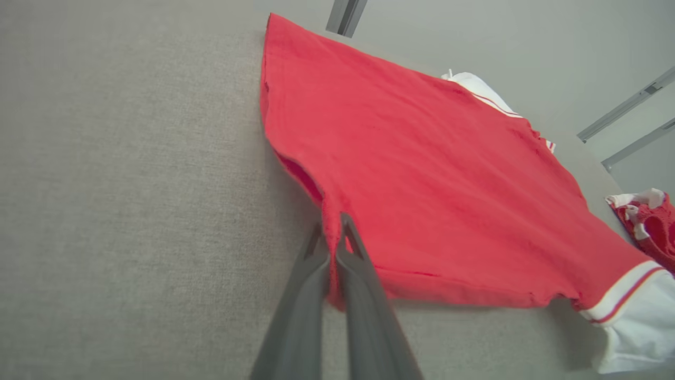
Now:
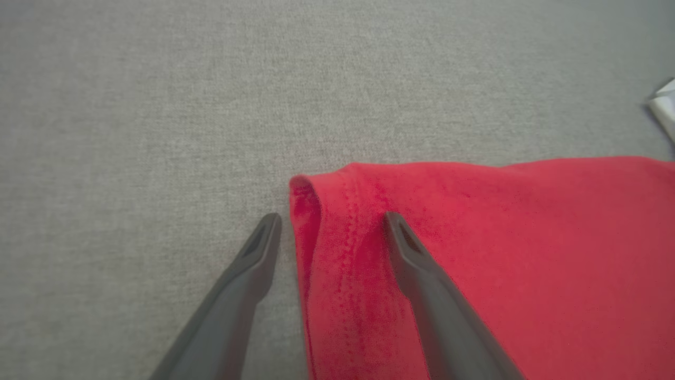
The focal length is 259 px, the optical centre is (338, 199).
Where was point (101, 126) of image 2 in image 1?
[181, 50]
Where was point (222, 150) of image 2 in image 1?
[236, 72]
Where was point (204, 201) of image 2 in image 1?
[224, 85]
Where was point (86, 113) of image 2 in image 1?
[175, 44]
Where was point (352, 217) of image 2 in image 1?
[288, 101]
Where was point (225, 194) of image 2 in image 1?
[234, 85]
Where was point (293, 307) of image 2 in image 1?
[255, 127]
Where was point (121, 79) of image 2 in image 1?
[192, 37]
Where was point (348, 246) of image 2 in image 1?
[284, 110]
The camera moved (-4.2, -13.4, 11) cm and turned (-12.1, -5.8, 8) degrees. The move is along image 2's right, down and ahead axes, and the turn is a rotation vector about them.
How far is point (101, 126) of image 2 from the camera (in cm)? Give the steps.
Match in image 1: (181, 50)
Lens distortion: too large to triangulate
Depth by eye ≈ 10.6 cm
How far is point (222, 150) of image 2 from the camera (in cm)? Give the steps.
Match in image 1: (236, 72)
Lens distortion: small
Corrected for the turn = (236, 72) rotated by (12.1, 5.8, -8) degrees = (232, 19)
Parallax in y = 19 − 150 = -131 px
Pixels from centre = 19 − 199 = -180 px
Depth = (focal length × move down − pixels from centre × move ahead) ÷ parallax = (259 × (-13.4) − (-180) × 11) ÷ (-131) = (-3470.6 − (-1980)) ÷ (-131) = -1490.6 ÷ (-131) = 11.4 cm
